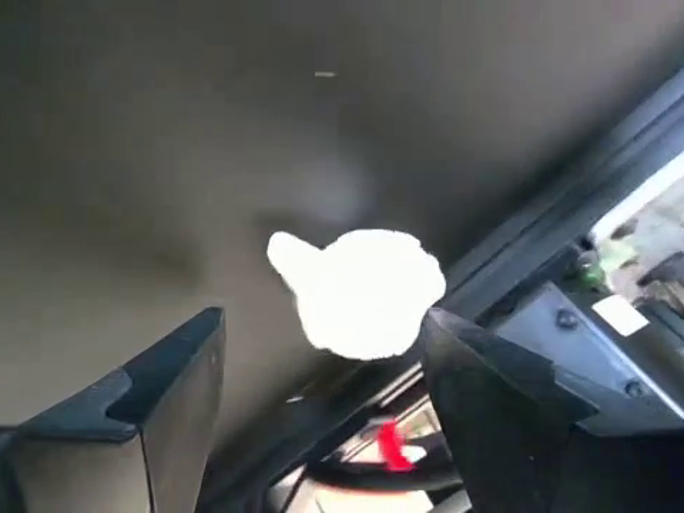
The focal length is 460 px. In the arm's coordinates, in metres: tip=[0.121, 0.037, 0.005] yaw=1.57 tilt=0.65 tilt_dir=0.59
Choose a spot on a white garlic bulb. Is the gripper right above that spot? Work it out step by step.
White garlic bulb: pixel (359, 291)
Going straight down, the gripper lands at: (304, 276)
Offset right in the picture ≈ 0.014 m
Offset up in the picture ≈ -0.008 m
Picture right, in the arm's axes = (cos(yaw), sin(yaw)) = (cos(1.57), sin(1.57)) = (0.001, 1.000)
Picture up, in the arm's axes = (-sin(yaw), cos(yaw)) = (-1.000, 0.001)
Move = offset right · picture right + offset up · picture up = 0.014 · (0.001, 1.000) + (-0.008) · (-1.000, 0.001) = (0.008, 0.014) m
New position = tip + move = (0.121, 0.037) + (0.008, 0.014) = (0.129, 0.051) m
Length of the move = √(0.008² + 0.014²) = 0.016 m
Lined up (within 0.02 m)? 0.016 < 0.02, so yes
